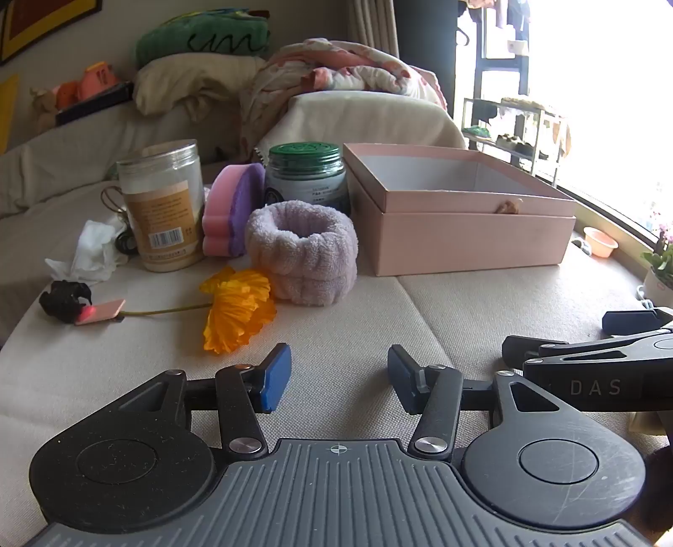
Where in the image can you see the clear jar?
[162, 202]

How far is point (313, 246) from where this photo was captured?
17.7 cm

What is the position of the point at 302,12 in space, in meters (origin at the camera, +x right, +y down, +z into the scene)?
(-0.135, -1.020, 0.883)

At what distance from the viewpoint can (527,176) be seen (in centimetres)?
29.3

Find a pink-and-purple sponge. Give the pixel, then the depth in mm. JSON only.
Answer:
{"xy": [234, 210], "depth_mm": 238}

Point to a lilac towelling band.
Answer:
(302, 248)

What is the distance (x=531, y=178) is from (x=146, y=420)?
0.371 metres

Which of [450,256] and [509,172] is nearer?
[450,256]

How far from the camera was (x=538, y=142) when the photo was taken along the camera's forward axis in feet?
5.316

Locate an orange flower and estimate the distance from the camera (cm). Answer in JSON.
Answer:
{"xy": [237, 309], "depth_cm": 17.0}

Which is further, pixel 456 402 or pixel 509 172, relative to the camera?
pixel 509 172

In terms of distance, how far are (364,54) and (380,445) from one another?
712 mm

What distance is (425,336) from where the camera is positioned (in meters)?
0.184

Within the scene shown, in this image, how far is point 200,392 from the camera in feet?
0.285

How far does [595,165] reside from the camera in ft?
5.333

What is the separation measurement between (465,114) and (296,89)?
2.437 meters

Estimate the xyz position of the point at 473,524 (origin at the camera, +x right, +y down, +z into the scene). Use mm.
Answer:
(23, 41, 37)

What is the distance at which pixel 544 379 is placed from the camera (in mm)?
102

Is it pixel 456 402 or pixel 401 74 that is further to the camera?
pixel 401 74

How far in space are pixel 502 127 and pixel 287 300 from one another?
2.809 metres

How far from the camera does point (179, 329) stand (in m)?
0.184
